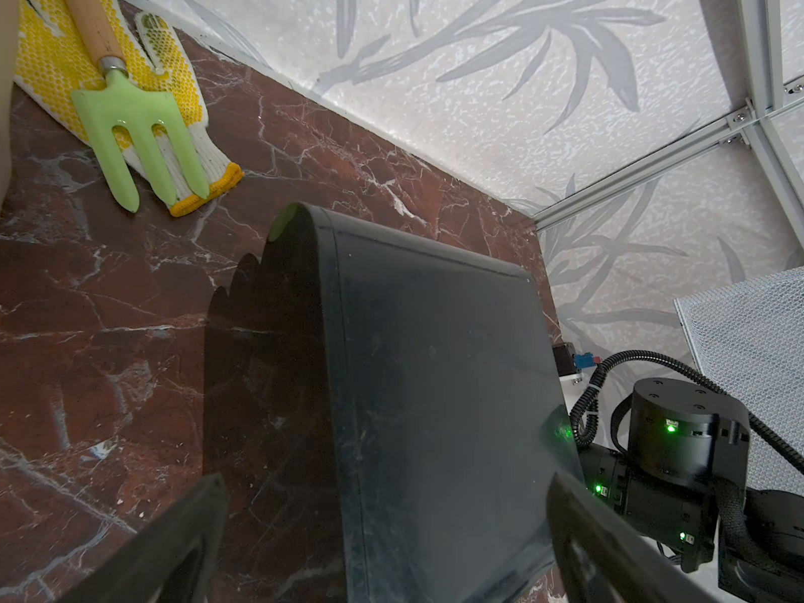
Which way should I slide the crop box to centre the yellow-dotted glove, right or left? Left.
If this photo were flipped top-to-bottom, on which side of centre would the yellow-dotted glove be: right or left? Left.
